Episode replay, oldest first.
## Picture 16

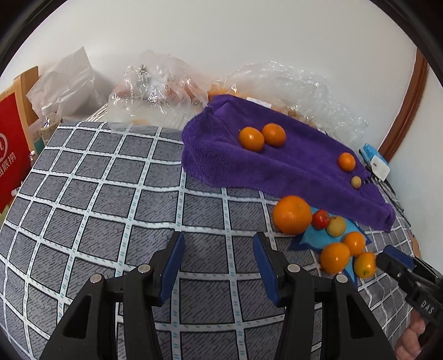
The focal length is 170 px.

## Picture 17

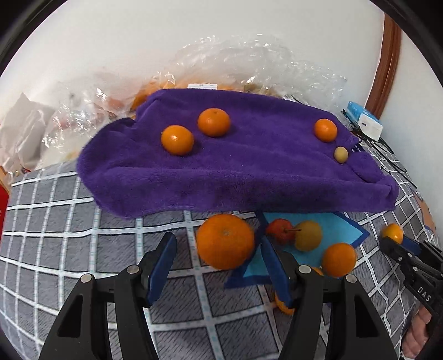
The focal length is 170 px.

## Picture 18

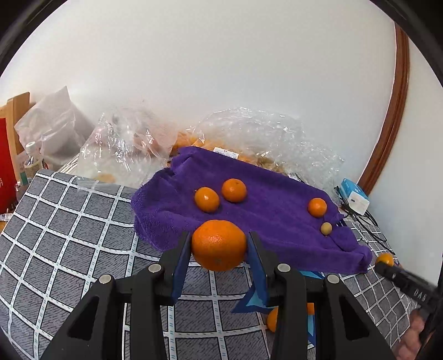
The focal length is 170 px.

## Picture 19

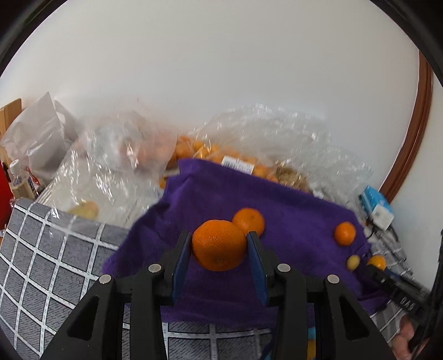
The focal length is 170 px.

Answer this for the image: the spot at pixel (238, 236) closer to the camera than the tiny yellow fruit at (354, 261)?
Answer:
Yes
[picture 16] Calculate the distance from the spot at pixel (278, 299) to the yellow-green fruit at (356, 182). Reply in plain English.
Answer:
Roughly 30 cm.
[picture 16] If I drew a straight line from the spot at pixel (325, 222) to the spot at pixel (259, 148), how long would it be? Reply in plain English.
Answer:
It comes to 12 cm.
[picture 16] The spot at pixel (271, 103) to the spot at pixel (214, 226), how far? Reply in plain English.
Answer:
Around 33 cm, point to point.
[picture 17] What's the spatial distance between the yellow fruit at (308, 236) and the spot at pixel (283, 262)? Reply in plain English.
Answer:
The distance is about 5 cm.
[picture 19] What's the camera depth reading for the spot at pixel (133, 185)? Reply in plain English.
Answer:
Approximately 20 cm.
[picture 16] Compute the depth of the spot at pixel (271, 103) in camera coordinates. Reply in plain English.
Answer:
It's 34 cm away.
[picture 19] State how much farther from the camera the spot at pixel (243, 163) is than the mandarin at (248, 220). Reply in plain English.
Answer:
It's 10 cm farther away.
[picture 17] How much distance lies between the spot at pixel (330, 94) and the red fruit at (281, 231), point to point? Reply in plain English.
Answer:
It comes to 42 cm.
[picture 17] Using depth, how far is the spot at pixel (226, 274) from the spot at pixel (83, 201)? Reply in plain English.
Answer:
They're about 15 cm apart.
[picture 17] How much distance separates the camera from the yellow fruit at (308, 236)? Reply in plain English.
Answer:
Estimated at 11 cm.
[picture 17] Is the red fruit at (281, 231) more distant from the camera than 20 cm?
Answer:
No
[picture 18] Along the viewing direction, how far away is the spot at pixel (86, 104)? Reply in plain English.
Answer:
It's roughly 35 cm from the lens.
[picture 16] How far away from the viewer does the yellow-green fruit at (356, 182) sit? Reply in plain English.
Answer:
24 cm or so.
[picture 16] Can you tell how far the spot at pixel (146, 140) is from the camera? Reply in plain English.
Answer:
The camera is 19 cm from the spot at pixel (146, 140).
